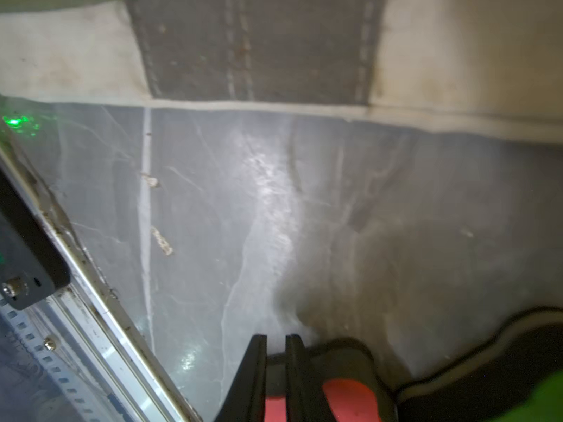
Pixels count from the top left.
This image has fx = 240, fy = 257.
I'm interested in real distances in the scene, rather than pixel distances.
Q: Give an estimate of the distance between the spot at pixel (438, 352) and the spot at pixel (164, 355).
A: ~14.6 cm
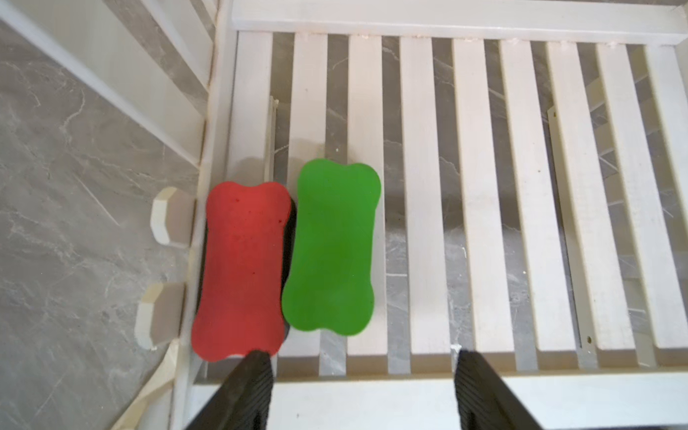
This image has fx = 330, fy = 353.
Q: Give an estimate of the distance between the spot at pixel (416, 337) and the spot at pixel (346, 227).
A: ~5.8 cm
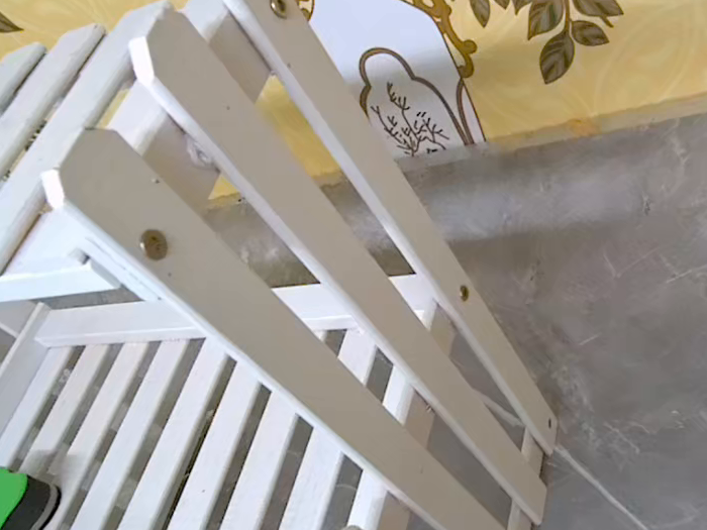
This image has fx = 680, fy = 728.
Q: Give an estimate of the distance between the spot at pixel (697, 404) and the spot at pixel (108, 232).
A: ~31.5 cm
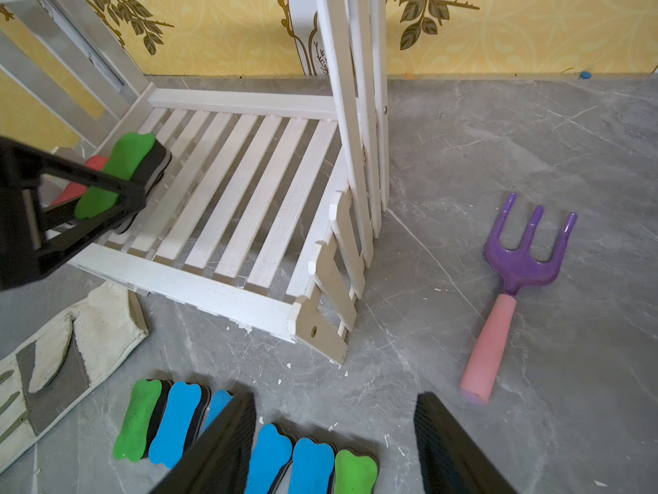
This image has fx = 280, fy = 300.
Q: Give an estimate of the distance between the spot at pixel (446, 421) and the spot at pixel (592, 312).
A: ~30.2 cm
